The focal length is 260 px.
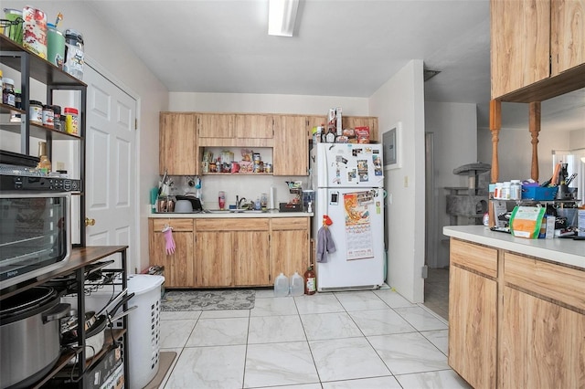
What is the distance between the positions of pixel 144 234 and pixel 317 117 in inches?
99.9

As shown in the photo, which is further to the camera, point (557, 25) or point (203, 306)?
point (203, 306)

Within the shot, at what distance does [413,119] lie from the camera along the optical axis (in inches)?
107

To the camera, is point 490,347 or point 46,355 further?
point 490,347

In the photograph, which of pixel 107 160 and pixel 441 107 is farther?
pixel 441 107

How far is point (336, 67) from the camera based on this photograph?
9.39ft

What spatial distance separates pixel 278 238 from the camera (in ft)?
10.2

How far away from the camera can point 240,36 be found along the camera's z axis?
230 cm

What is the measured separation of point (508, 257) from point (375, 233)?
6.02ft

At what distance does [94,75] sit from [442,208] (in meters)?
4.64

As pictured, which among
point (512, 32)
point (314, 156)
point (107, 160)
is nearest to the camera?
point (512, 32)

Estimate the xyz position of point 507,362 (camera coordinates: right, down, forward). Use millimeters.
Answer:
(1003, 782, 1205)

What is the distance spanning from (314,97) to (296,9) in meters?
1.88

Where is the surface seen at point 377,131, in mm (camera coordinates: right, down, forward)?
(1166, -867, 3529)

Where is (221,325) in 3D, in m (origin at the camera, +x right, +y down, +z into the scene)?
(-0.62, 1.15, 2.27)

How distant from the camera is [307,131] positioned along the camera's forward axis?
346 cm

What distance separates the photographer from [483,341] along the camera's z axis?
135cm

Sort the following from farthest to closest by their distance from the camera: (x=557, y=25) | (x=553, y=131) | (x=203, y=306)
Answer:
(x=553, y=131) > (x=203, y=306) > (x=557, y=25)

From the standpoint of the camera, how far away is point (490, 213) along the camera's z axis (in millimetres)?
1645

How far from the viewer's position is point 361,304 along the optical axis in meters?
2.71

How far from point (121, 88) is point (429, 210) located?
14.1 ft

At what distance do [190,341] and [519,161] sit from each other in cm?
650

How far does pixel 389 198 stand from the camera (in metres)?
3.21
